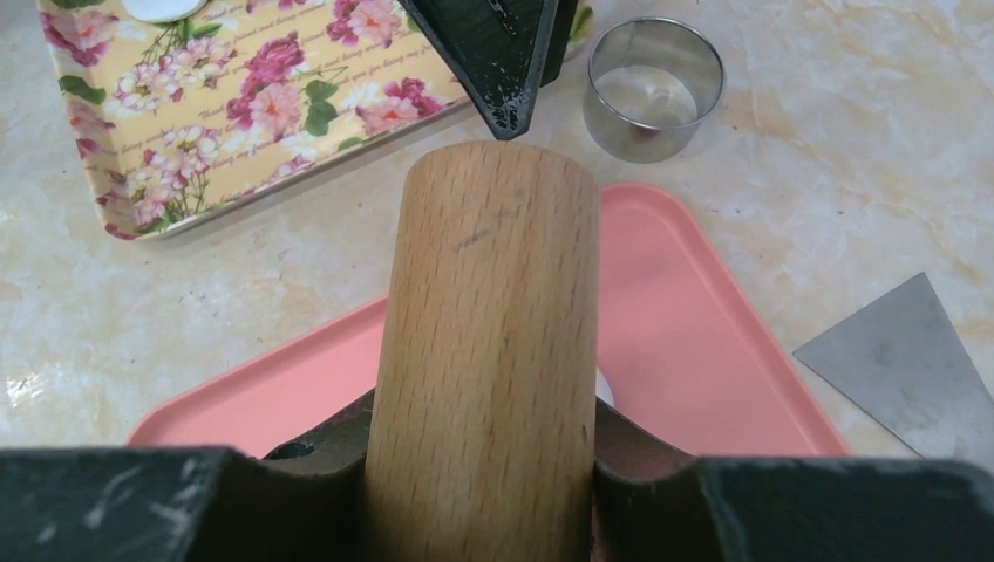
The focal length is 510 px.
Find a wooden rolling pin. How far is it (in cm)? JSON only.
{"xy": [481, 433], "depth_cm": 6.6}
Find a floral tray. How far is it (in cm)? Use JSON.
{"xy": [225, 98], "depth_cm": 29.8}
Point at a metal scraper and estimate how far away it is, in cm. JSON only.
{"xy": [892, 360], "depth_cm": 24.9}
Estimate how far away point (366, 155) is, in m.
0.288
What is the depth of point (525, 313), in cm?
7.1
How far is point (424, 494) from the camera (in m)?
0.065
